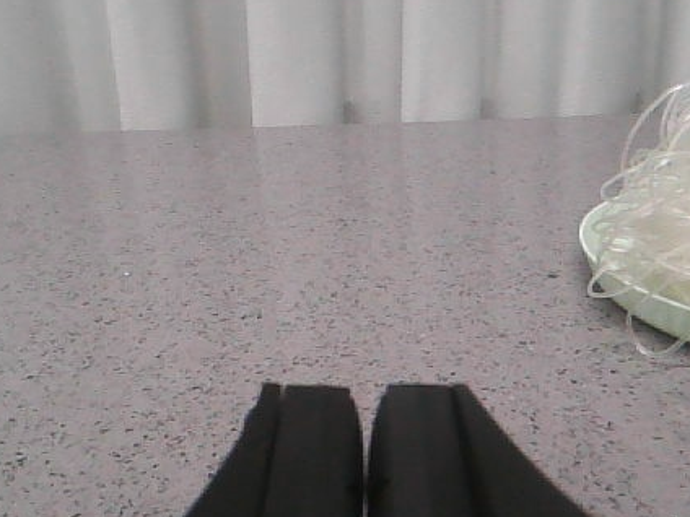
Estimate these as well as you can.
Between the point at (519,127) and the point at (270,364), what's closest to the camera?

point at (270,364)

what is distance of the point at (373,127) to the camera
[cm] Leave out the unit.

68.9

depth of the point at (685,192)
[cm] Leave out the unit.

30.8

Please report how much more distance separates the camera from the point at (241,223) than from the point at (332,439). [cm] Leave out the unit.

37.6

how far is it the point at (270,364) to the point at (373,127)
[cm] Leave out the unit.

40.6

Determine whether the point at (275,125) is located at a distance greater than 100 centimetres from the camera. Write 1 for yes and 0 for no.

0

